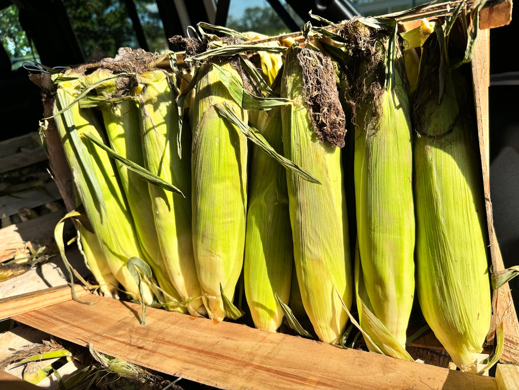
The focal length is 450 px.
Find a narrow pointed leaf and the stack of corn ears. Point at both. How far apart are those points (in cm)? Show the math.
Narrow pointed leaf: pixel (134, 167), depth: about 41.4 cm
Stack of corn ears: pixel (288, 200), depth: about 39.3 cm
Difference across the image: about 14.5 cm
Depth difference = 41.4 - 39.3 = 2.1 cm
Straight-line distance = sqrt(difference across the image^2 + depth difference^2) = sqrt(14.5^2 + 2.1^2) = 14.7 cm
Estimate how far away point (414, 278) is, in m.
0.356
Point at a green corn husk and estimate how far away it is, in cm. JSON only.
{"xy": [449, 209], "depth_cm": 33.1}
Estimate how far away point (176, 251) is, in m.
0.434
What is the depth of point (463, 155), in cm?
33.0
